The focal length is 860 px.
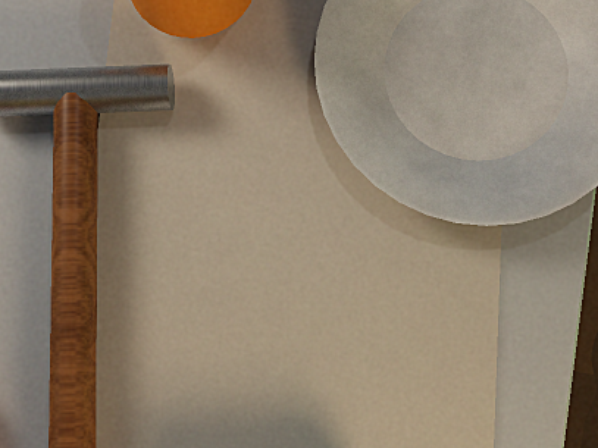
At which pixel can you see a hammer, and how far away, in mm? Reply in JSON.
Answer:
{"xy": [74, 263], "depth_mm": 474}

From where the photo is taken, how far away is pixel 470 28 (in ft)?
1.684

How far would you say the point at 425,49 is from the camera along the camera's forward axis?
51.2 centimetres

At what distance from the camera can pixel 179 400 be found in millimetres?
485

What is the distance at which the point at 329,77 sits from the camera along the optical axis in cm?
49.4

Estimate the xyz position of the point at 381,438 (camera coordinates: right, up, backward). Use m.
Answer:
(0.046, -0.118, -0.479)

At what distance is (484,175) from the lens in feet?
1.621

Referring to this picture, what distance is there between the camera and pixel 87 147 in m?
0.488

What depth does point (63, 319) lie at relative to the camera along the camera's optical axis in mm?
469

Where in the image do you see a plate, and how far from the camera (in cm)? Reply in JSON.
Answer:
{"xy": [482, 65], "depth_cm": 50.9}

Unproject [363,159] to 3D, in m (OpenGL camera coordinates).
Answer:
(0.036, 0.036, -0.485)

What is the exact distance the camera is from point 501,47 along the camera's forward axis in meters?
0.511
